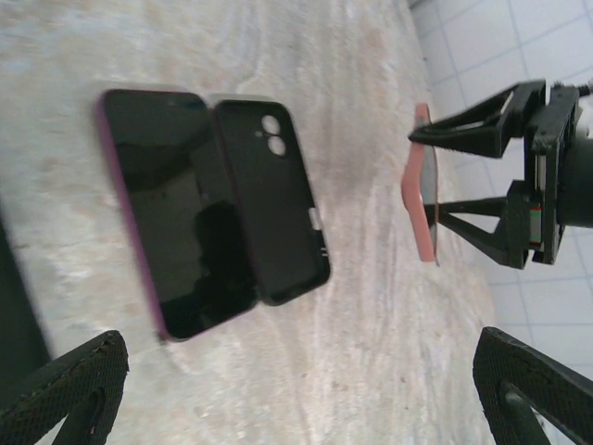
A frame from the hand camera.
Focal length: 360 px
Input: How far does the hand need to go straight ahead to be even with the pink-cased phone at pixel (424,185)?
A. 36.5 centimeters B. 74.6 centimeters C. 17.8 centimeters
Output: C. 17.8 centimeters
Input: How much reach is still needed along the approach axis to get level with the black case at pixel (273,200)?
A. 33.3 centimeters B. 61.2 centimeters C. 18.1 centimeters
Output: C. 18.1 centimeters
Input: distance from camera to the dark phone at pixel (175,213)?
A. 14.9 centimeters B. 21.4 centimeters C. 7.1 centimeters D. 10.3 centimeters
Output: B. 21.4 centimeters
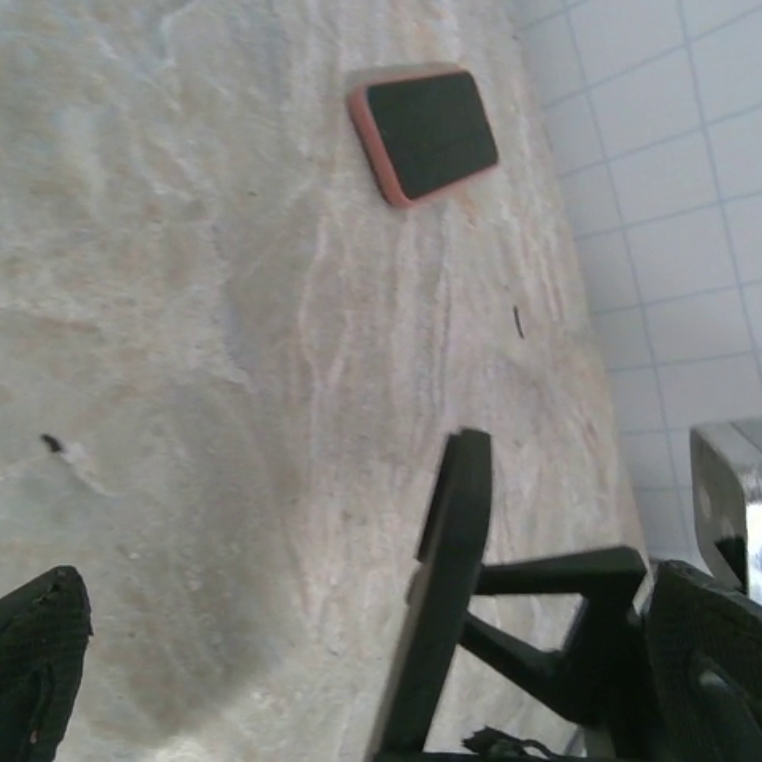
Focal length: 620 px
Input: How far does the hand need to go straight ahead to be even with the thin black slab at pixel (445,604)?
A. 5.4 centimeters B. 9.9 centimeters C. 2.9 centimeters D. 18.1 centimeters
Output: C. 2.9 centimeters
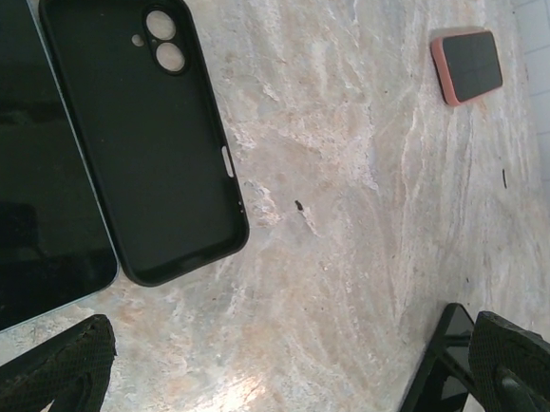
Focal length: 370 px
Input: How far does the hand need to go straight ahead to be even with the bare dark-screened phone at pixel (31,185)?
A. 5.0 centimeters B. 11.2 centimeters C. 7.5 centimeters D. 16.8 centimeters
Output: C. 7.5 centimeters
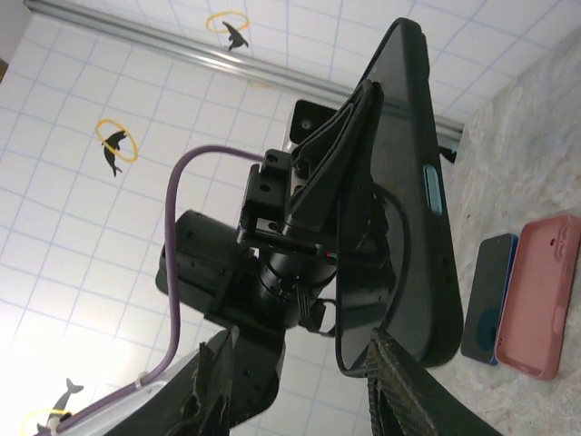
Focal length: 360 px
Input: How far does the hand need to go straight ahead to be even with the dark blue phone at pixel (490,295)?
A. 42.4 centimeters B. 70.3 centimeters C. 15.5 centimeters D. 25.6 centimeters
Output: D. 25.6 centimeters
